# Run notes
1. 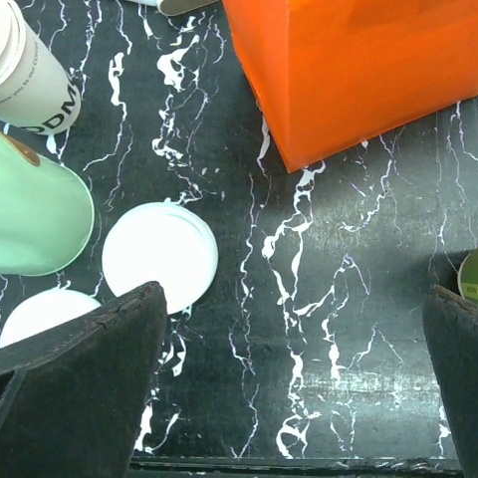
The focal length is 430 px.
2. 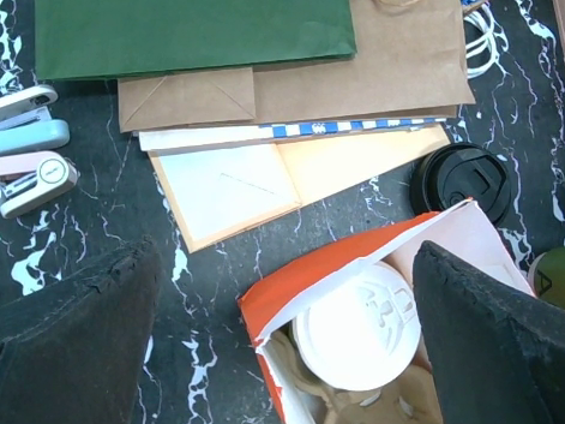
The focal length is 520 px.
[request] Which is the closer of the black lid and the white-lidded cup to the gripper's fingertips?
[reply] The white-lidded cup.
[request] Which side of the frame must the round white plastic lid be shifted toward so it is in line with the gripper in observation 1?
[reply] Right.
